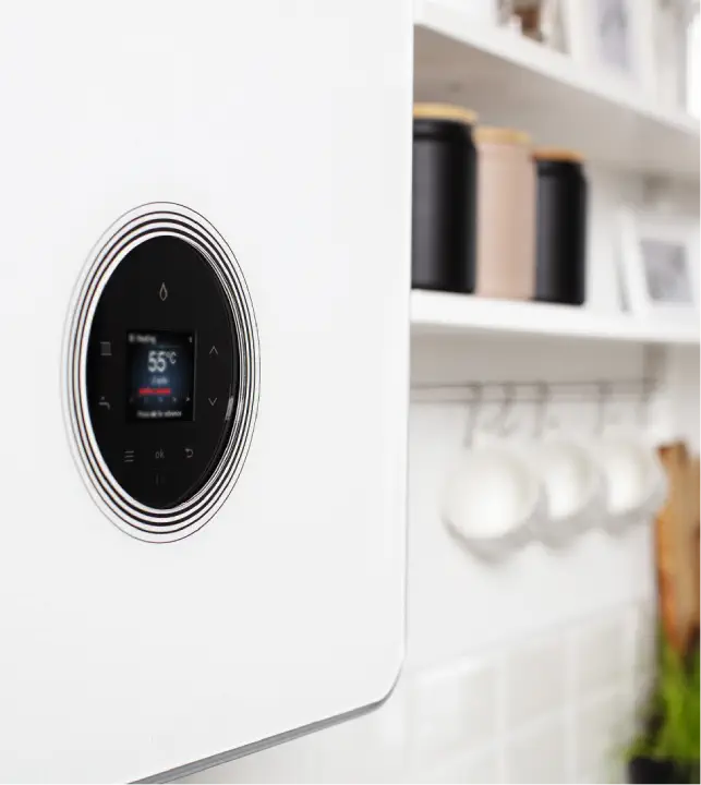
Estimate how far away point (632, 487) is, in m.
1.52
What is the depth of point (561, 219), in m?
1.21
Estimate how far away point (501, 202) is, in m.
1.09
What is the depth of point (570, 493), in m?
1.41
